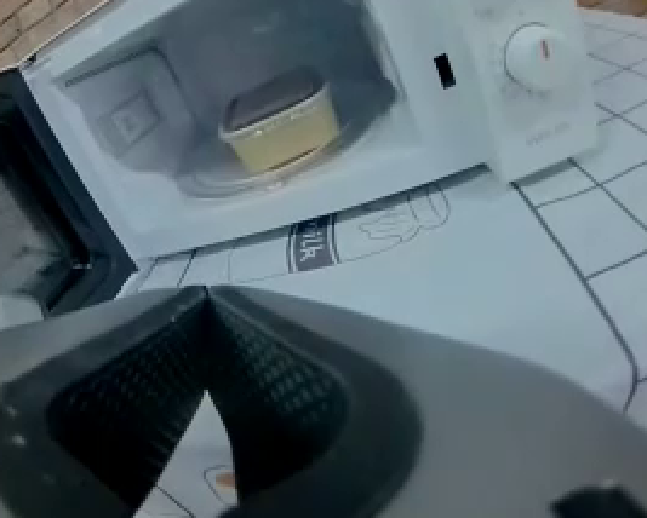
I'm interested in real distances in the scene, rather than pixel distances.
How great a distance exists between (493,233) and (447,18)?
14.6 cm

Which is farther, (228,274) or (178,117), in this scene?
(178,117)

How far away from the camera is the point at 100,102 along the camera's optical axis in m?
0.328

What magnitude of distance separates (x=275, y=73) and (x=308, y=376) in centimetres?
49.5

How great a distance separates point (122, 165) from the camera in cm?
36.8

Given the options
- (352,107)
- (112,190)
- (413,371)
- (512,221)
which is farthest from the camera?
(352,107)

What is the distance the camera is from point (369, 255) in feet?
0.971

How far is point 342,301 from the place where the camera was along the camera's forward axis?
0.274 meters

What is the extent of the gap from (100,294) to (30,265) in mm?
70

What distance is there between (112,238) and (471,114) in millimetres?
329

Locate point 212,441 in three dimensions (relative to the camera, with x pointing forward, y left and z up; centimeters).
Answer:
(21.3, 5.7, -10.8)

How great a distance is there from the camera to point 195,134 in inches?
19.82

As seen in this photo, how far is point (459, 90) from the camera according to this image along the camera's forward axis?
0.250m

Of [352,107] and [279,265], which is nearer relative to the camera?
[279,265]

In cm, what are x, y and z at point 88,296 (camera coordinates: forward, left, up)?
(29.4, 20.0, -4.7)

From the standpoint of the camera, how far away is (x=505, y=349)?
8.17 inches

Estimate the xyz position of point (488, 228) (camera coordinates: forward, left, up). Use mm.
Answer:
(270, -116, 16)

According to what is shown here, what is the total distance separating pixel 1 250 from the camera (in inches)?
9.10

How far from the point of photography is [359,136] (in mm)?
325

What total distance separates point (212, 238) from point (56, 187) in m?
0.152

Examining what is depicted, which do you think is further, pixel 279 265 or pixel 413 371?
pixel 279 265

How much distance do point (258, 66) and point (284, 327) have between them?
486 mm

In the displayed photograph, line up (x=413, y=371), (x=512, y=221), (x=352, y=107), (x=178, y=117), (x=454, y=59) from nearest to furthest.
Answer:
(x=413, y=371) < (x=454, y=59) < (x=512, y=221) < (x=352, y=107) < (x=178, y=117)
